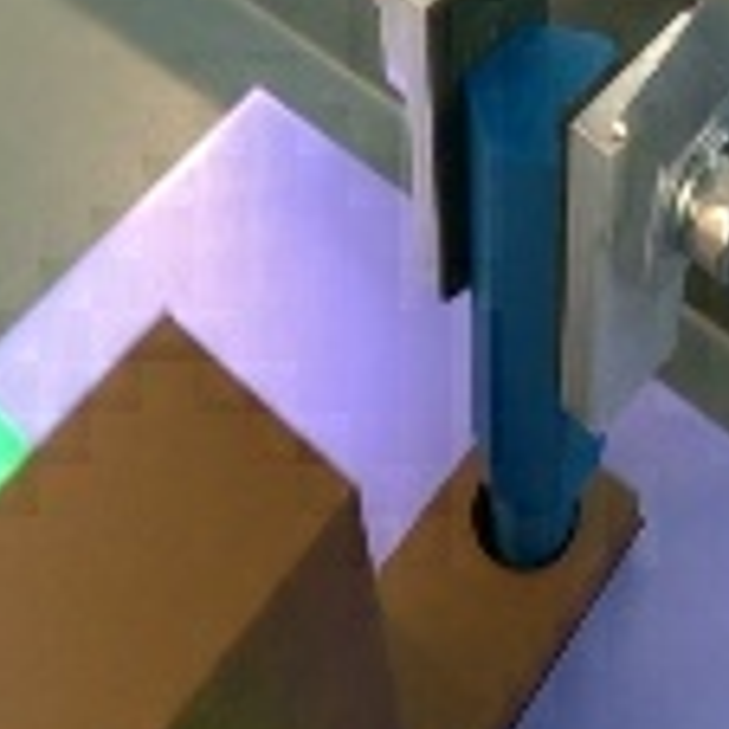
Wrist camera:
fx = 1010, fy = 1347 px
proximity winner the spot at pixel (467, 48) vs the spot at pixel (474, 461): spot at pixel (467, 48)
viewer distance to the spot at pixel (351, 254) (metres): 0.231
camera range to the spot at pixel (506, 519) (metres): 0.170
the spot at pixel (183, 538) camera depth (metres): 0.103
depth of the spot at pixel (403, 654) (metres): 0.170
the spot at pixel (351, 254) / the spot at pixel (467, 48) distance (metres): 0.098
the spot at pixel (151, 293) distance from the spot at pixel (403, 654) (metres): 0.095
